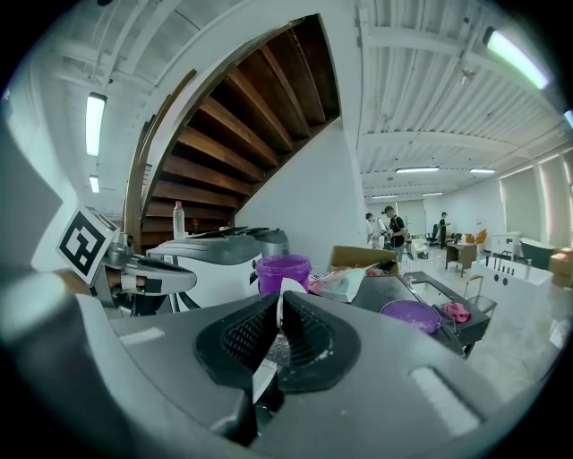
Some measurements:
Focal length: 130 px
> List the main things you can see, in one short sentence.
I can see a wooden staircase, a purple bucket, a cardboard box, a bottle, a black-and-white square marker, tables and a few people in the background.
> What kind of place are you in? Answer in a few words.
A large, bright indoor workspace
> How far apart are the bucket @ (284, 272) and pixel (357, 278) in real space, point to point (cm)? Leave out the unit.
29
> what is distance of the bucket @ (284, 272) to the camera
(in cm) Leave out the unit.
32
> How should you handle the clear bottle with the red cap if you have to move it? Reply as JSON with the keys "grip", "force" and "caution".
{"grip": "around the middle of the body", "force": "gentle", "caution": "keep it upright and avoid squeezing it out of shape"}
